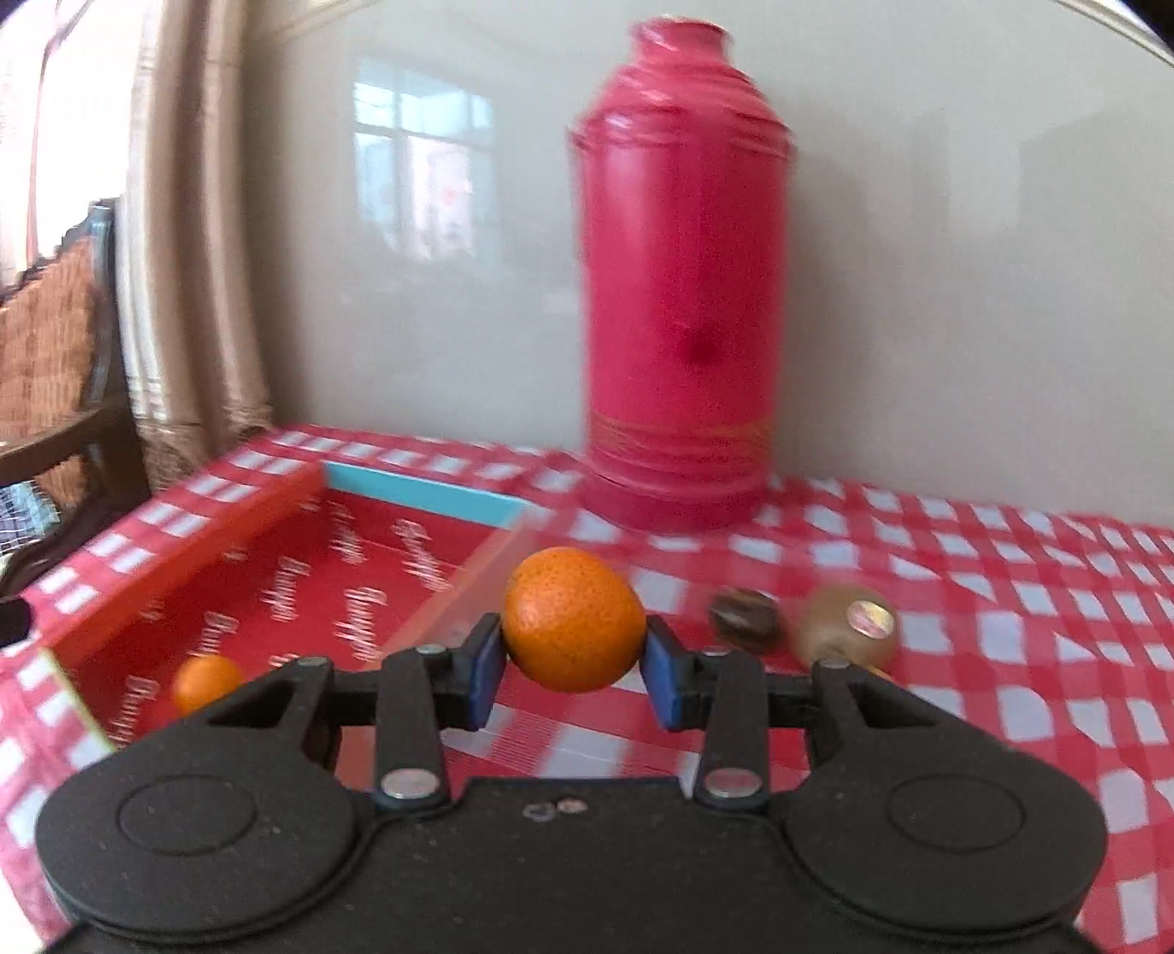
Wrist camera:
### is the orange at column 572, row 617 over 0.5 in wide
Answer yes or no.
yes

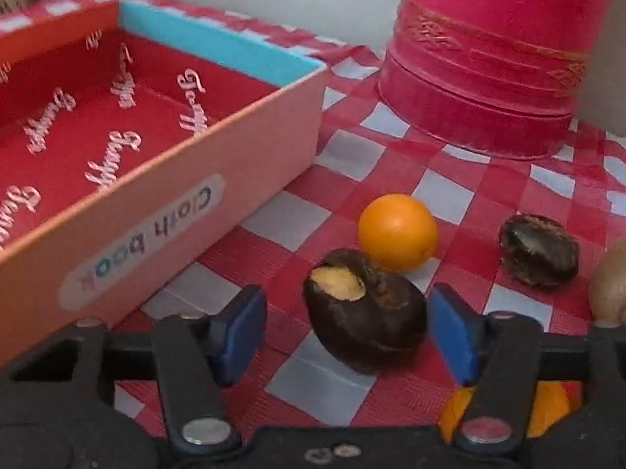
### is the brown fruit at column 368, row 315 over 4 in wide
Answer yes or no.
no

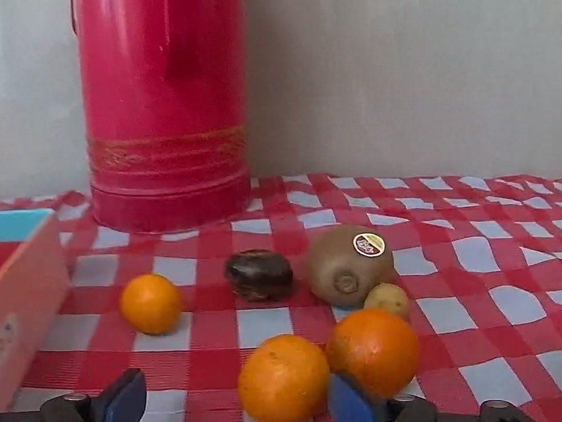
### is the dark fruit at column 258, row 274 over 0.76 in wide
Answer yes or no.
yes

